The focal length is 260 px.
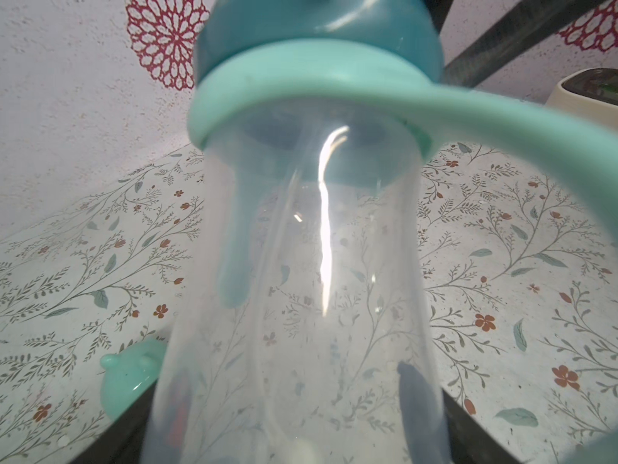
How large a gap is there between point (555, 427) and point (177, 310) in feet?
1.181

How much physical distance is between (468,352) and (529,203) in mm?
226

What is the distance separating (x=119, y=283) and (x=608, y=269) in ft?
1.860

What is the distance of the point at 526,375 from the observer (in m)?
0.232

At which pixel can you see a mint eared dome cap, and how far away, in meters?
(127,377), 0.210 meters

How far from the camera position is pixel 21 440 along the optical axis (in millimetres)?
230

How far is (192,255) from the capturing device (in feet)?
1.153

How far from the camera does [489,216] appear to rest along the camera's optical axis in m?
0.347

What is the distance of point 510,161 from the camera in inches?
16.18

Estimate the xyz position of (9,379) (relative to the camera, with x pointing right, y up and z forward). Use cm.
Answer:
(-32.1, -14.8, 26.6)

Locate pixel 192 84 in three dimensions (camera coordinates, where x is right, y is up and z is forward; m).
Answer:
(-0.247, 0.291, 0.537)

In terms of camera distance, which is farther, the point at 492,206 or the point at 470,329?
the point at 492,206

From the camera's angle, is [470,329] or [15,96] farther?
[15,96]

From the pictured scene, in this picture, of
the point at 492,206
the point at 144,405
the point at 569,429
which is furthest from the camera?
the point at 492,206

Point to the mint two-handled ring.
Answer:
[308,89]

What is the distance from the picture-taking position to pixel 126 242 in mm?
378

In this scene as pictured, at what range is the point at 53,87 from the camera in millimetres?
400

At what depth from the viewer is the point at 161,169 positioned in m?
0.490

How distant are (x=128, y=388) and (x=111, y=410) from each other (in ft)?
0.059
